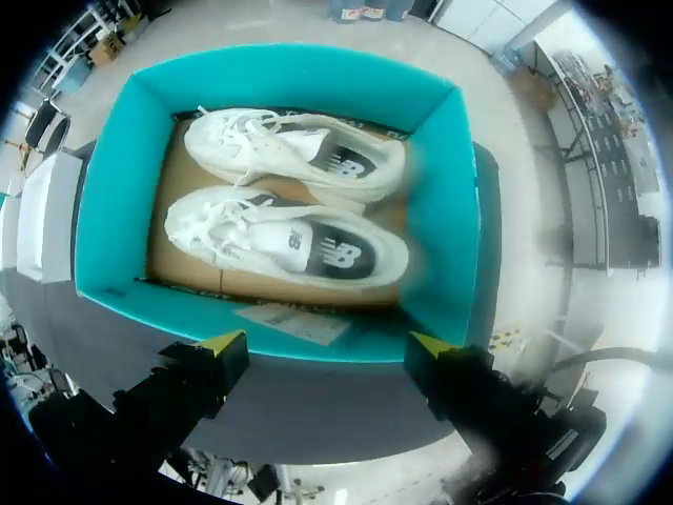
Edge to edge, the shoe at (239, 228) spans 0.07 m.
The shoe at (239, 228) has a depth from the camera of 0.19 m.
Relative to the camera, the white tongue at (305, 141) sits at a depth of 0.19 m.
